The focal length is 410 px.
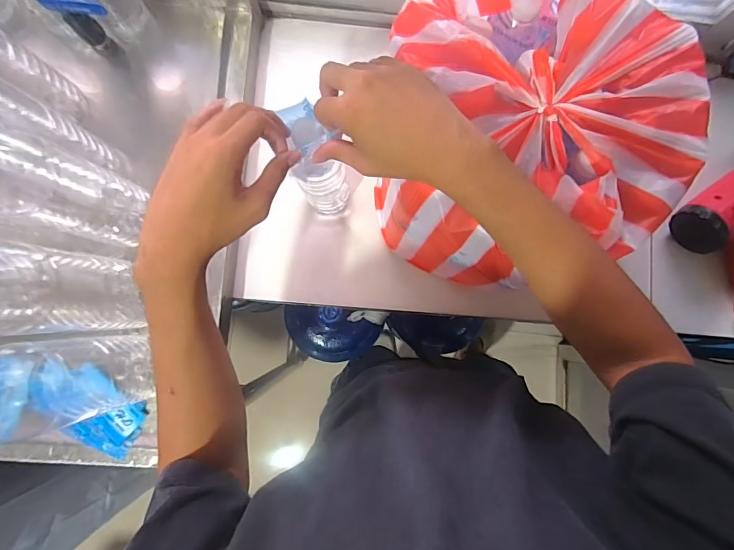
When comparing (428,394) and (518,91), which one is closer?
(518,91)

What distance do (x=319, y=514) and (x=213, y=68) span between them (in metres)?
0.58

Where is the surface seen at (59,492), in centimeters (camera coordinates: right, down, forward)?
(-61.7, 43.9, 88.2)

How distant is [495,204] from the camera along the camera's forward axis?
0.975ft

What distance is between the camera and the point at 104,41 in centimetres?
58.1

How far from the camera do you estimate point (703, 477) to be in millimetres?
218

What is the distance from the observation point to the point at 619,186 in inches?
14.90

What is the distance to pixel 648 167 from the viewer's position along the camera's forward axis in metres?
0.38

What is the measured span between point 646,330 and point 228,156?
0.34m

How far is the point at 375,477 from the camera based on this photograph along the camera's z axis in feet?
1.04

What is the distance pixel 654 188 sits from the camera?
374 mm

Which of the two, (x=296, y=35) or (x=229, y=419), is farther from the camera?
(x=296, y=35)

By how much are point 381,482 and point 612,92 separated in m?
0.41

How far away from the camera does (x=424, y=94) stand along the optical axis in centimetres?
29.9

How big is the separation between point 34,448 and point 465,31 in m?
0.68

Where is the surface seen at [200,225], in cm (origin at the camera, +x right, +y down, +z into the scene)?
(-12.2, -3.6, 31.5)

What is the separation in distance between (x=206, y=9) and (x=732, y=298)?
851 mm

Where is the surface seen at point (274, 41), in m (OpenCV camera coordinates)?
(-0.137, -0.350, 0.630)

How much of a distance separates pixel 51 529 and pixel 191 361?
0.83m

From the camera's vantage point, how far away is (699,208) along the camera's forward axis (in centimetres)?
52.7

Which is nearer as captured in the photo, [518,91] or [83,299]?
[518,91]

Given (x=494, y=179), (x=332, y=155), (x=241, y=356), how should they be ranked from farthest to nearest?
1. (x=241, y=356)
2. (x=332, y=155)
3. (x=494, y=179)

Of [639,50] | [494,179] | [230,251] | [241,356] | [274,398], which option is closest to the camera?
[494,179]
